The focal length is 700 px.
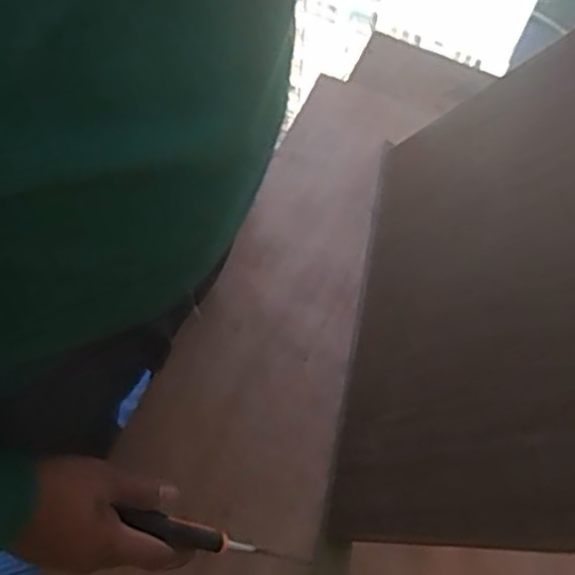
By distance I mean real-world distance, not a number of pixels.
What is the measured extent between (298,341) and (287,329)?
16 millimetres

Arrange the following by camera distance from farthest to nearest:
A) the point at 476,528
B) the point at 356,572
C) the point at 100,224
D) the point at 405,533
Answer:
the point at 356,572 > the point at 405,533 > the point at 476,528 > the point at 100,224

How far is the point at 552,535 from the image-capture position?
40.3 centimetres

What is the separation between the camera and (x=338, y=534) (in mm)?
569

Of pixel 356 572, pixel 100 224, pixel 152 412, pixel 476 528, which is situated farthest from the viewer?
pixel 152 412

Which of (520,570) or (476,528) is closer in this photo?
(476,528)

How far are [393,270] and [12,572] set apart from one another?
851 mm

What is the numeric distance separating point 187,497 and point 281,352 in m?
0.16

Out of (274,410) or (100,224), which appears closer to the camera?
(100,224)

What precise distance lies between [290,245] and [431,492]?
292mm

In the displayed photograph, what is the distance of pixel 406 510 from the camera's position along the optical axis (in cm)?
51.2

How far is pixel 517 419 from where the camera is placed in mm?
468

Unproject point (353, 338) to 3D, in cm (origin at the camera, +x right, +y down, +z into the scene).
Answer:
(6.2, 4.9, 65.3)

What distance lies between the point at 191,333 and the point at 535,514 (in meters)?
0.35

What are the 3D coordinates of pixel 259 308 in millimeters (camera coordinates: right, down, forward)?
(-27, 21, 668)

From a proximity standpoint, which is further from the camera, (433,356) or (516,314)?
(433,356)

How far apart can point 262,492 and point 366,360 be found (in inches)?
6.02

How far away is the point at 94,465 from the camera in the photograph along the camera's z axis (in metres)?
0.46

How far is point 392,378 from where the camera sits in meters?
0.61

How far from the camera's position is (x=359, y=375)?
634 mm

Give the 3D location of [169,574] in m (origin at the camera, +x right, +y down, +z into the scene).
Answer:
(-0.095, 0.233, 0.549)

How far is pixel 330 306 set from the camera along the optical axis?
667 millimetres

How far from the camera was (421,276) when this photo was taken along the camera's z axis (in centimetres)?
62.9
